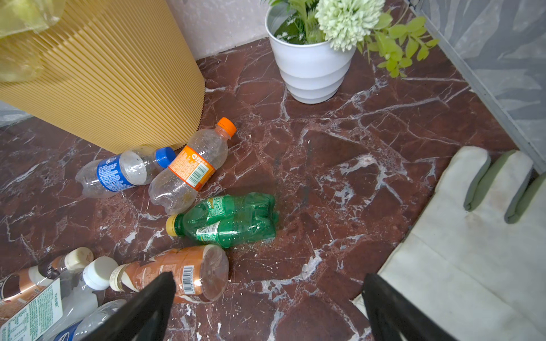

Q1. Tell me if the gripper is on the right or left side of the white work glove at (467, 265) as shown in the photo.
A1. left

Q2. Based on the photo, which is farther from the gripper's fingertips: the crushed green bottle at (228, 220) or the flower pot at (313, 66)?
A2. flower pot

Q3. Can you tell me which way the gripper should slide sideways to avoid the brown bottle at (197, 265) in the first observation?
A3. right

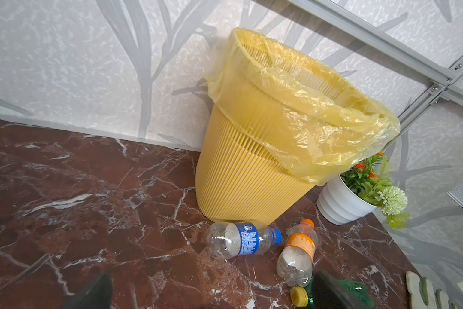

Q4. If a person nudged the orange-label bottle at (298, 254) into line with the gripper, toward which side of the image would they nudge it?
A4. left

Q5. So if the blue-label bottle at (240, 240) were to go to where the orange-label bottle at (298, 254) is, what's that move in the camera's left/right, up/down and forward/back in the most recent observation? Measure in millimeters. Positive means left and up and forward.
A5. -114, -32, 21

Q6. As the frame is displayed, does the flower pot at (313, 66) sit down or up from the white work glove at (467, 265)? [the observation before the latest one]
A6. up

